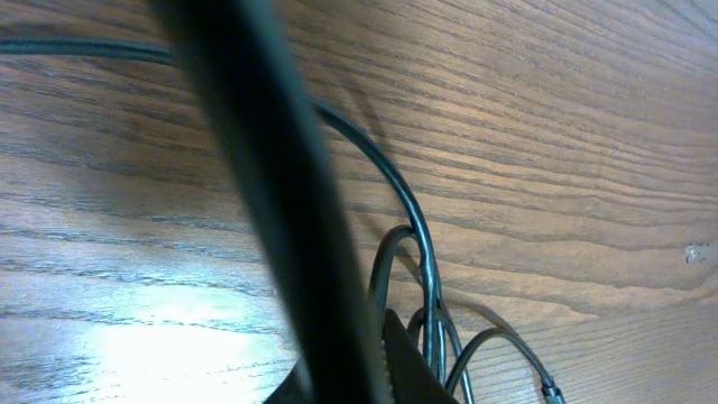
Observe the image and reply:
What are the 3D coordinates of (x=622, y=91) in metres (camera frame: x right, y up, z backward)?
(0.153, 0.065, -0.213)

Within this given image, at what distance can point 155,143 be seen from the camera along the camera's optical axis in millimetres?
114

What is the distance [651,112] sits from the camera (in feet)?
0.750

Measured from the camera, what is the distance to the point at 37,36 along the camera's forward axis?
98 millimetres

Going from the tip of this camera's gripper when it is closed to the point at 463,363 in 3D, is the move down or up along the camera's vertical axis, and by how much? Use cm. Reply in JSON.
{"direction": "down", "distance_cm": 4.7}

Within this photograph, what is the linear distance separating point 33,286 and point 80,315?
0.015 metres

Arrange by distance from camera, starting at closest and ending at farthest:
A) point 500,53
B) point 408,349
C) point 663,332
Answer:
point 408,349
point 500,53
point 663,332

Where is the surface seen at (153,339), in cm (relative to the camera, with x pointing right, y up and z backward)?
(-7.1, -4.7, -12.3)

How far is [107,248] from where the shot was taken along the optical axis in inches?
4.45

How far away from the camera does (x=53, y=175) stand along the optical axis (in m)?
0.105

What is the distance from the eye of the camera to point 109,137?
0.109m

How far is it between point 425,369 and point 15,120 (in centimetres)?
12.3

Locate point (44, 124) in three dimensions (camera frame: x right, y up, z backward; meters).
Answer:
(-0.090, 0.022, -0.102)

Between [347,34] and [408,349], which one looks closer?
[408,349]

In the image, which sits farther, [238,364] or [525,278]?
[525,278]

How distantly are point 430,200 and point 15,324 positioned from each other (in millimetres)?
150

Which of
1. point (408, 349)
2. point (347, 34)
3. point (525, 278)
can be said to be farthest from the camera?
point (525, 278)

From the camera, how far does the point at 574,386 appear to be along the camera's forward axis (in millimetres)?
242

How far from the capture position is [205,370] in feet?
0.435

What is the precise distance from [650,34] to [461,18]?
0.144m

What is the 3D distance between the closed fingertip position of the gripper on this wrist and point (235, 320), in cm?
6.1

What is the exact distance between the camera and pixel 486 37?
0.536 feet

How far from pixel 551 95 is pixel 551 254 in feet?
0.288

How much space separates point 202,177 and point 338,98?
5.7cm

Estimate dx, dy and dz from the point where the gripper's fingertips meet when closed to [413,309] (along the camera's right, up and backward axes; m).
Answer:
(0.025, -0.016, -0.074)

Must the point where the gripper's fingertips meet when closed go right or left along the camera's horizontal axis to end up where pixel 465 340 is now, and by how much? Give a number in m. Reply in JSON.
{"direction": "right", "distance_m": 0.054}

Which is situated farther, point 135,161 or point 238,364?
point 238,364
